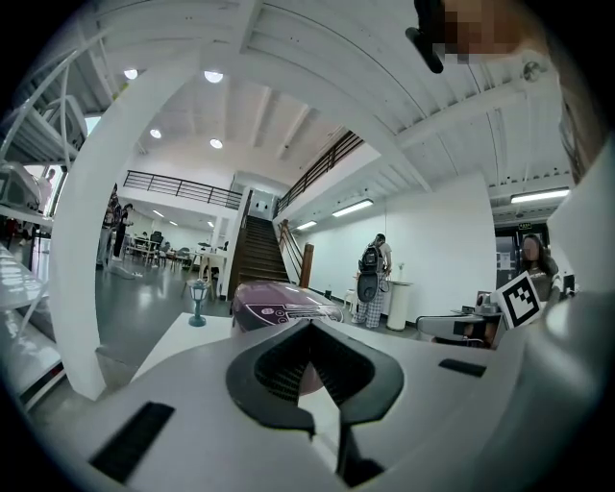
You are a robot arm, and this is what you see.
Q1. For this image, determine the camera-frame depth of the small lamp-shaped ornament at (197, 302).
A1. Maybe 49 centimetres.

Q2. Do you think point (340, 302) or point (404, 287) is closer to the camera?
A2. That's point (404, 287).

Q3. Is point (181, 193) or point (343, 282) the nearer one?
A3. Point (343, 282) sits closer.

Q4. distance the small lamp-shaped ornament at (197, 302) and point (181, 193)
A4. Straight line: 710 centimetres.

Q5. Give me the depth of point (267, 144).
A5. It's 621 centimetres away.

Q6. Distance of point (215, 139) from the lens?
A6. Somewhere near 438 centimetres.

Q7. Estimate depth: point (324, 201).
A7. Estimated at 337 centimetres.

